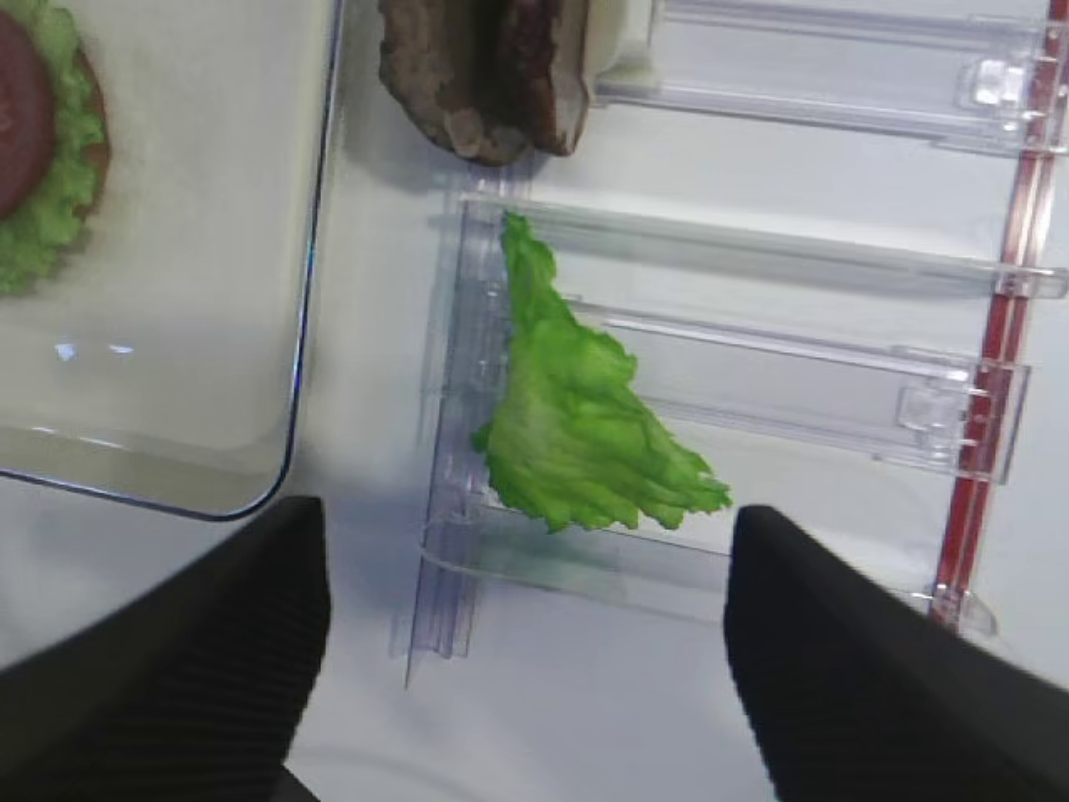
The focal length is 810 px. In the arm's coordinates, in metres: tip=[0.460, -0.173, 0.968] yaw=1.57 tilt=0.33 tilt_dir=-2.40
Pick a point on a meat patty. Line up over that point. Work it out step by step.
Meat patty: pixel (27, 101)
Going straight down, the gripper lands at: (609, 432)
Gap right in the image ≈ -0.203 m
Gap up in the image ≈ 0.094 m
Image right, in the arm's axes = (cos(yaw), sin(yaw)) = (cos(1.57), sin(1.57)) = (0.001, 1.000)
Image up, in the arm's axes = (-sin(yaw), cos(yaw)) = (-1.000, 0.001)
Move = gap right × image right + gap up × image up = -0.203 × (0.001, 1.000) + 0.094 × (-1.000, 0.001) = (-0.094, -0.203) m
Goal = tip + move = (0.460, -0.173) + (-0.094, -0.203) = (0.366, -0.376) m
Length of the move = √((-0.094)² + (-0.203)²) = 0.224 m
Lined up to begin with (within 0.02 m)? 0.224 ≥ 0.02, so no
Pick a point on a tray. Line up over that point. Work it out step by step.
Tray: pixel (151, 363)
Going straight down, the gripper lands at: (609, 432)
Gap right in the image ≈ -0.183 m
Gap up in the image ≈ 0.003 m
Image right, in the arm's axes = (cos(yaw), sin(yaw)) = (cos(1.57), sin(1.57)) = (0.001, 1.000)
Image up, in the arm's axes = (-sin(yaw), cos(yaw)) = (-1.000, 0.001)
Move = gap right × image right + gap up × image up = -0.183 × (0.001, 1.000) + 0.003 × (-1.000, 0.001) = (-0.003, -0.183) m
Goal = tip + move = (0.460, -0.173) + (-0.003, -0.183) = (0.457, -0.356) m
Length of the move = √((-0.003)² + (-0.183)²) = 0.183 m
Lined up to begin with (within 0.02 m)? 0.183 ≥ 0.02, so no
